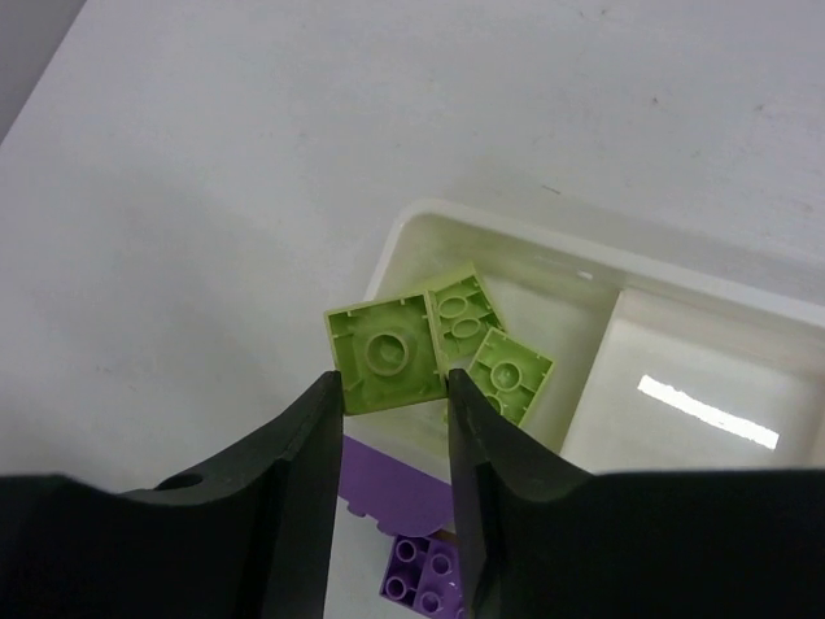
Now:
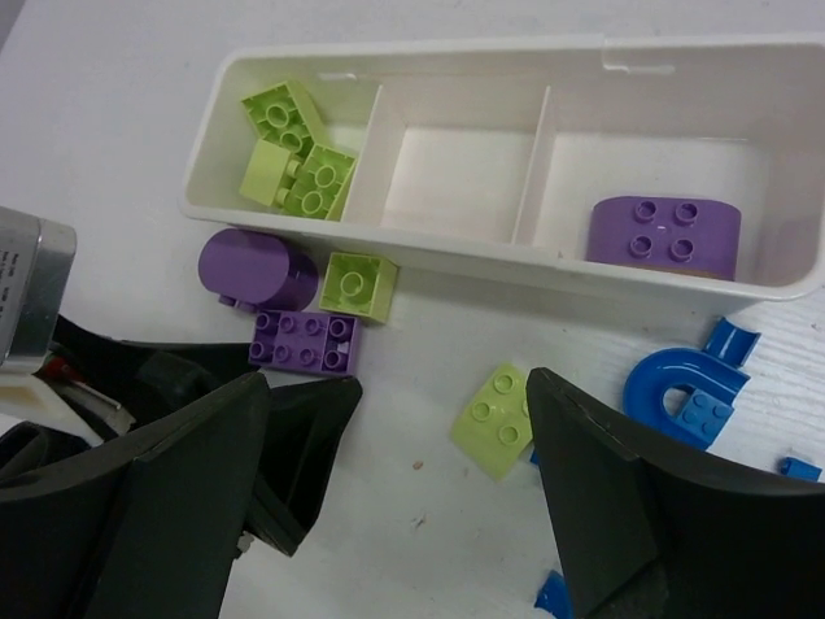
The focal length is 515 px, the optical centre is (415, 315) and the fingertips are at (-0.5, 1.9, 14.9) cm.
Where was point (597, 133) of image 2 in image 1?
out of view
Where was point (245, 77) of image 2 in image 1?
[429, 234]
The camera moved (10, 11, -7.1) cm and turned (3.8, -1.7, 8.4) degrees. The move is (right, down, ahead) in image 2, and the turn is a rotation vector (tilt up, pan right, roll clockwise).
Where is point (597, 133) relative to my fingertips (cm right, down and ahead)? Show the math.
Same point in image 1: out of view, so can't triangulate
Depth ~ 25.9 cm
Right of the camera ~ 9.3 cm
Down from the camera ~ -9.2 cm
Offset = (right, down, depth) - fingertips = (9.3, -9.2, 25.9) - (-0.5, 1.9, 14.9) = (9.8, -11.1, 11.0) cm
If I closed now, would that point be between the fingertips? no
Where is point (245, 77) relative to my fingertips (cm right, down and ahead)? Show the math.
Same point in image 1: (429, 234)
Lens distortion: small
Corrected for the turn = (429, 234) rotated by (-3.8, 1.7, -8.4) degrees = (435, 266)
Parallax in x = 435 - 245 = 190 px
Pixels from centre = 435 - 415 = 20 px
Depth = (focal length * move right - pixels from centre * move ahead) / parallax = (515 * 10 - 20 * (-7.1)) / 190 = (5150 - (-142)) / 190 = 5292 / 190 = 27.9 cm
Right of the camera ~ -9.3 cm
Down from the camera ~ -13.0 cm
Offset = (right, down, depth) - fingertips = (-9.3, -13.0, 27.9) - (-0.5, 1.9, 14.9) = (-8.8, -14.9, 13.0) cm
If I closed now, would that point be between the fingertips? no
